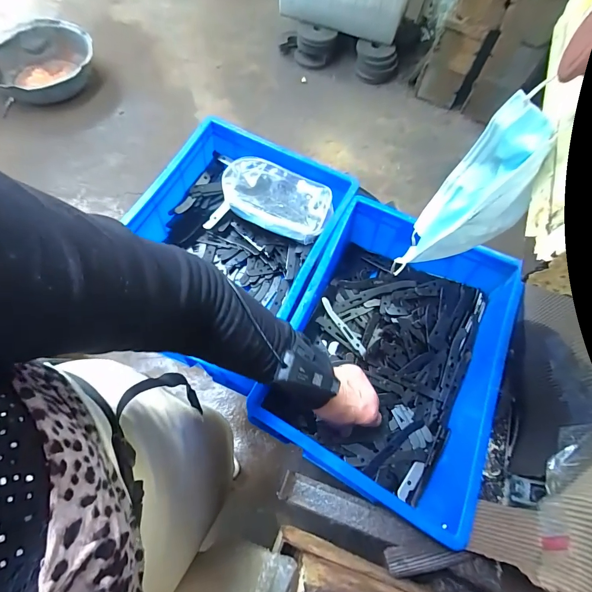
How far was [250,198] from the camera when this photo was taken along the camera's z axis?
608 mm

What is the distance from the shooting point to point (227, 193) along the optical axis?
61.4 centimetres

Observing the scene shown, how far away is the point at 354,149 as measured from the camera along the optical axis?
168.5 cm

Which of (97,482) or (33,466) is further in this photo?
(97,482)

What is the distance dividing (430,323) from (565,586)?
349 mm

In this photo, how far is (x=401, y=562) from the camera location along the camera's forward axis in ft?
1.406

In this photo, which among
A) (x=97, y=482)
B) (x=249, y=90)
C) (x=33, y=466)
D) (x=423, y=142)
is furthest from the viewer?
(x=249, y=90)

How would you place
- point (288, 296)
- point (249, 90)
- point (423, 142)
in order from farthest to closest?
point (249, 90)
point (423, 142)
point (288, 296)

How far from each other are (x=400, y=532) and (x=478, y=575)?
106 mm

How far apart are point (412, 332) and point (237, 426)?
800 mm

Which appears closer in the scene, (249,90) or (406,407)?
(406,407)

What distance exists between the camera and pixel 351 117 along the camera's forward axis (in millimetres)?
1763

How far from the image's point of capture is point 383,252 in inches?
26.06

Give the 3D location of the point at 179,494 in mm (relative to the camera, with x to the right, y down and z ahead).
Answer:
(-148, 251, 430)

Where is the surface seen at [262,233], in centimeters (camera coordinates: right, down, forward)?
(-6.3, -11.8, 64.5)

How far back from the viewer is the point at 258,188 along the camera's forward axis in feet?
2.070

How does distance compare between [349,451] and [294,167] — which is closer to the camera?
[349,451]

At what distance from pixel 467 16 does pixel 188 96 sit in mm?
1383

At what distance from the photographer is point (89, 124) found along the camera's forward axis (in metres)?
1.630

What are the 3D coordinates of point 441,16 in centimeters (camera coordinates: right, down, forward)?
(79.3, -151.8, 185.2)

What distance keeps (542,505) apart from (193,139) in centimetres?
68.4

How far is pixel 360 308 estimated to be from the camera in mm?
597

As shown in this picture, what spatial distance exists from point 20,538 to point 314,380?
234 millimetres
